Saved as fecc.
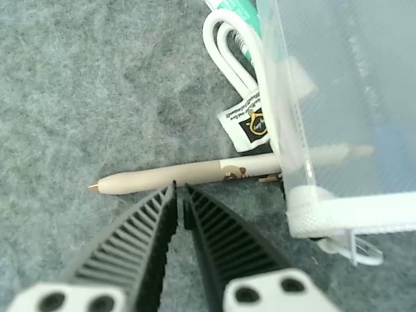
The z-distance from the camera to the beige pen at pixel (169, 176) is 5.8 inches.
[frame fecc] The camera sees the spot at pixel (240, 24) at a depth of 6.1 inches.
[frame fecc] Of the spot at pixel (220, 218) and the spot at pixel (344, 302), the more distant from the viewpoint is the spot at pixel (344, 302).
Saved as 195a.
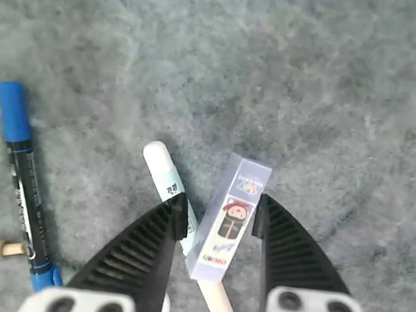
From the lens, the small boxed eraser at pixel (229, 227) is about 5.3 inches away.
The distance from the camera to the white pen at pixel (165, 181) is 5.6 inches.
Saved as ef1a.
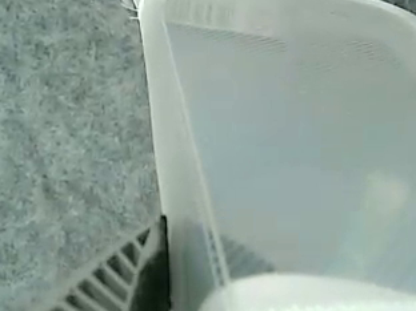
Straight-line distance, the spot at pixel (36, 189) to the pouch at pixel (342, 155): 5.2 inches.
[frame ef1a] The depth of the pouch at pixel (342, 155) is 10.1 inches.
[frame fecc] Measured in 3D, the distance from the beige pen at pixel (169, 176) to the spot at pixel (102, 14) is 4.4 inches.
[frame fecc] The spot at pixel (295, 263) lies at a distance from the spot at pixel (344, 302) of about 1.1 inches.
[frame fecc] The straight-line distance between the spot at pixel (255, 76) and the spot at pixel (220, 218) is 3.6 inches.
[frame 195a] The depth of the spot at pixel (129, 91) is 5.3 inches.
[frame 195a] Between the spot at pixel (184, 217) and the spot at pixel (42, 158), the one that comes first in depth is the spot at pixel (184, 217).
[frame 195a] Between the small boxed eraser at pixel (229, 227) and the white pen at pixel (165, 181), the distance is 1.5 inches.
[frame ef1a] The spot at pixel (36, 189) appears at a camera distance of 10.3 inches.
